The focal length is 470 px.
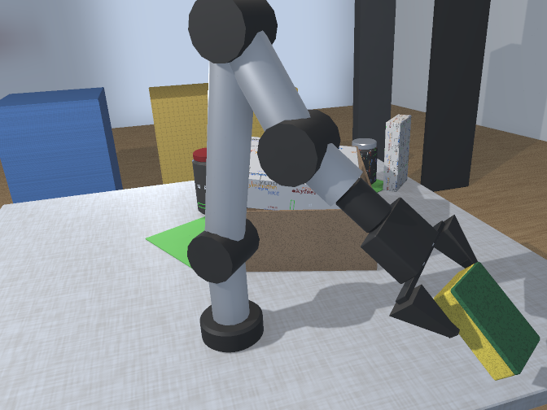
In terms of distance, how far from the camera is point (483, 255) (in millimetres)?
866

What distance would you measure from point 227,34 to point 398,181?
803 mm

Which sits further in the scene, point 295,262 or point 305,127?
point 295,262

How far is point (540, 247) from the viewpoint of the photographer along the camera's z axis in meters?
2.31

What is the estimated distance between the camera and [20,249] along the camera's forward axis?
995mm

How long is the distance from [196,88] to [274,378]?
78.75 inches

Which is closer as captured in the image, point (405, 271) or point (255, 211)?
point (405, 271)

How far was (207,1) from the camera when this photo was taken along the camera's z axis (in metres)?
0.48

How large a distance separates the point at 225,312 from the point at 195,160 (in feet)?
1.61

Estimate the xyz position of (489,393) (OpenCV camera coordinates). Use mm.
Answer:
(265, 231, 561)

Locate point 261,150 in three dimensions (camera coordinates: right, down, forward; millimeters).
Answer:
(-13, -58, 500)

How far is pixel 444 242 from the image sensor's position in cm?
54.8

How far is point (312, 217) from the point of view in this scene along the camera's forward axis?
0.80 metres

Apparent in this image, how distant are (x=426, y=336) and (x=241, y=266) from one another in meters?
0.29

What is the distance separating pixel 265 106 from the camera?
0.50 meters

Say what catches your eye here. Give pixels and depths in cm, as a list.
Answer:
- sponge (488,321): 48.8 cm
- box (396,152): 114.8 cm

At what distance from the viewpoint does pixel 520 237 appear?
2414 mm

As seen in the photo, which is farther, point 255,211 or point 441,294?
point 255,211
